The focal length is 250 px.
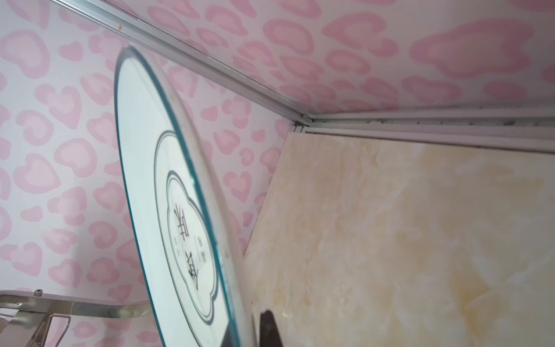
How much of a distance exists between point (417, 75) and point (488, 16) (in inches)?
4.03

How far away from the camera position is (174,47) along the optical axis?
460 mm

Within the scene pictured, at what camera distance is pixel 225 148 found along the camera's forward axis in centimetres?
56.2

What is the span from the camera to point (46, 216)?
0.436 metres

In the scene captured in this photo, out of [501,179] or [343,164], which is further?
[343,164]

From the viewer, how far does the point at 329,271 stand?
353 millimetres

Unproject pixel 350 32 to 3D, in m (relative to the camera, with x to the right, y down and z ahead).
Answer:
(0.075, -0.139, 0.280)

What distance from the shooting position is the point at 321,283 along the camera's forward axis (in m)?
0.358

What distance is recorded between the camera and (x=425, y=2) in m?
0.214

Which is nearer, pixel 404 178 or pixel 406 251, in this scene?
pixel 406 251

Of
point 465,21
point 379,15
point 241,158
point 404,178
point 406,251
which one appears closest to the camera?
point 465,21

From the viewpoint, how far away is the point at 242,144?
0.577 meters

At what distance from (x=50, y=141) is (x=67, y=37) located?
17.8 centimetres

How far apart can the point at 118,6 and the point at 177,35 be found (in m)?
0.103

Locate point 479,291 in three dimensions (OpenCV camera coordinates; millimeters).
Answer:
(163, 91, 219)

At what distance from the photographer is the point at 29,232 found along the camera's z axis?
0.428m

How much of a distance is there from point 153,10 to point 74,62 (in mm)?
183

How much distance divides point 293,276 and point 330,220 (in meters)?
0.115

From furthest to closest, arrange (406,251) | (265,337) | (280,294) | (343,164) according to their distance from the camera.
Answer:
(280,294)
(343,164)
(406,251)
(265,337)

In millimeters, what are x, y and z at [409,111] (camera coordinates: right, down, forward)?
(187, -83, 388)

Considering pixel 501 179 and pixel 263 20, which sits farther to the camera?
pixel 263 20

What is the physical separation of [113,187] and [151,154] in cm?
42.6

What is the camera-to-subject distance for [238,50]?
0.418 metres
